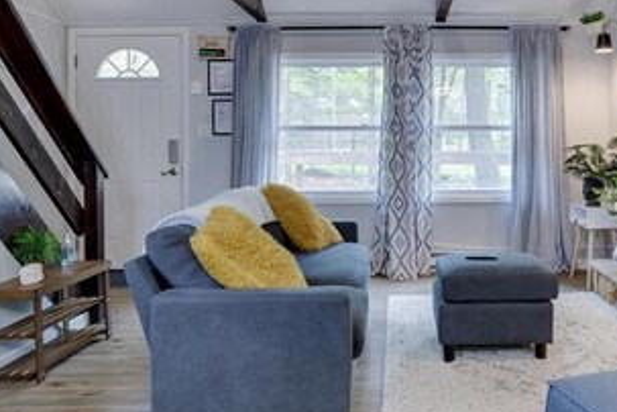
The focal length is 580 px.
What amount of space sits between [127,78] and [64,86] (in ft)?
1.64

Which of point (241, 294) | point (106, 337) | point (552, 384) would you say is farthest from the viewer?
point (106, 337)

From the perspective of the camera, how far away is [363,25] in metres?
4.97

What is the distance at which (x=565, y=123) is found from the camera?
472cm

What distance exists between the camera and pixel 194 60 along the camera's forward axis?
5231mm

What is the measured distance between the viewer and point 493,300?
112 inches

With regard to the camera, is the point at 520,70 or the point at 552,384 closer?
the point at 552,384

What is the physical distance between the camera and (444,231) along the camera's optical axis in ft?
16.7

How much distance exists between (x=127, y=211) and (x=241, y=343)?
3.50 meters

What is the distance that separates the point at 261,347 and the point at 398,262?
2.84 meters

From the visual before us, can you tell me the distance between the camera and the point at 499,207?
4.99 meters

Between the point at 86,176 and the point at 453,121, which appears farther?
the point at 453,121

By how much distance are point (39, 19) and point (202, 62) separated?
1.25m

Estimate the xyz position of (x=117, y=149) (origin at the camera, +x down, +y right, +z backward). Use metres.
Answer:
(-0.52, -1.59, -5.39)

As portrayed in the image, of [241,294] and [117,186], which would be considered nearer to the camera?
[241,294]

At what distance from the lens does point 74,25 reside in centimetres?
531

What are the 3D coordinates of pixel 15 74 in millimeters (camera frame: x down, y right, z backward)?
(-755, -1581, -3518)

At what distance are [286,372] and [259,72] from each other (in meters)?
3.33

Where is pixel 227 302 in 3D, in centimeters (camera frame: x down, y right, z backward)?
(33, -27, -221)

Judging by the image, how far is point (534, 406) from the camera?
242cm

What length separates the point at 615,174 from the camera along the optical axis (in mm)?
4011

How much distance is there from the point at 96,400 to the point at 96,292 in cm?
111

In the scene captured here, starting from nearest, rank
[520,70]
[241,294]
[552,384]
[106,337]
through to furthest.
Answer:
[552,384], [241,294], [106,337], [520,70]
